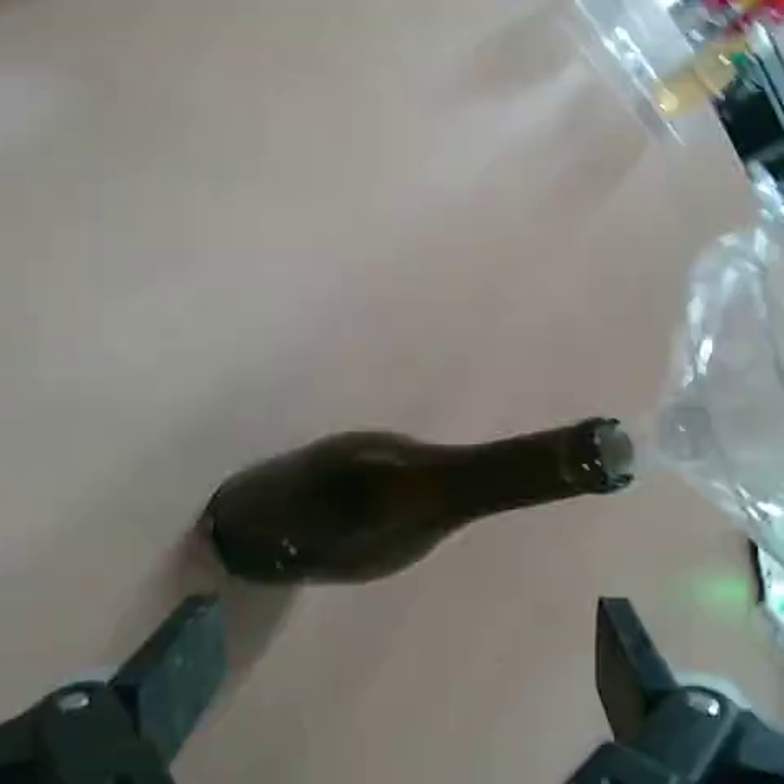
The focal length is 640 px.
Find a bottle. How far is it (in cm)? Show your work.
Position in the image: (365, 503)
Endpoints: (413, 437), (420, 560)
Size in pixels = sqrt((420 - 413)^2 + (560 - 437)^2) = 123 px
Real size ≈ 6.3 cm
Depth = focal length * real size / size in pixels = 640 * 6.3 / 123 = 32.8 cm
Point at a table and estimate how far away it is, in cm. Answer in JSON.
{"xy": [329, 213], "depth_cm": 54.9}
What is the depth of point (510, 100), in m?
0.772
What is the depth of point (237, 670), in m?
0.410
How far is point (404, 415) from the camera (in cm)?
55.0
